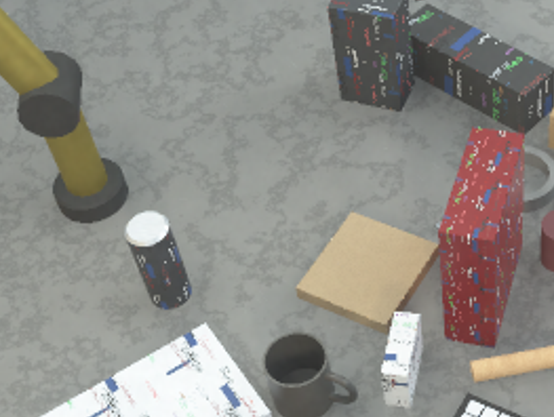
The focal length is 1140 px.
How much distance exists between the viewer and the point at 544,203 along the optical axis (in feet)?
4.77

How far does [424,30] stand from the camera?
1.60 metres

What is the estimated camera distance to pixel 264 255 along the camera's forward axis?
1477 mm

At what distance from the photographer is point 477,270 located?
122.6cm

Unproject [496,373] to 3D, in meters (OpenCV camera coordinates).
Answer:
(0.251, 0.190, 1.285)

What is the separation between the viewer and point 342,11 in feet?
4.97

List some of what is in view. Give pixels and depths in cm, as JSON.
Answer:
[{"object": "box", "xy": [367, 272], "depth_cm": 140.6}]

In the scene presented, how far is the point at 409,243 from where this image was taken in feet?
4.68

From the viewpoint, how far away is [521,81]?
151.0 cm

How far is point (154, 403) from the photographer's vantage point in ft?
4.32
